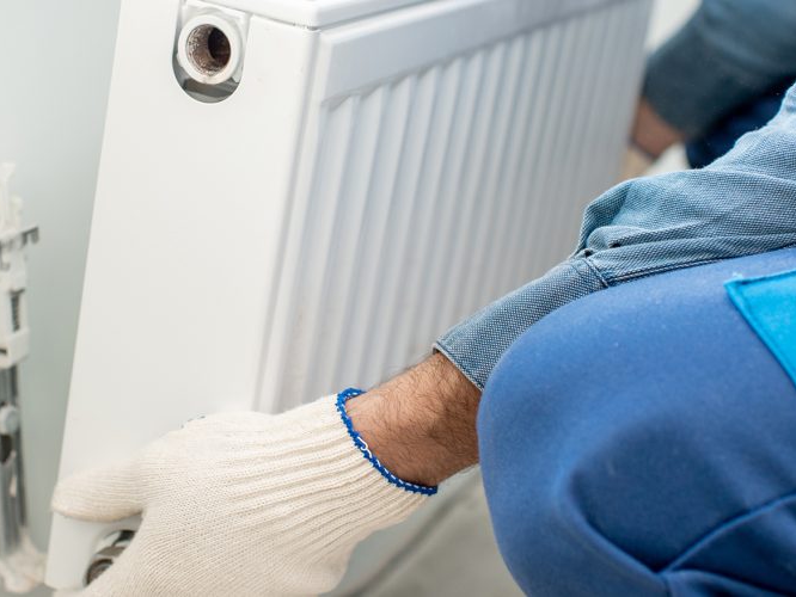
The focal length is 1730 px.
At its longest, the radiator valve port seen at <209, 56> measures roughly five centimetres.
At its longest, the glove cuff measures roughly seven centimetres.
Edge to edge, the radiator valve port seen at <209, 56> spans three centimetres.
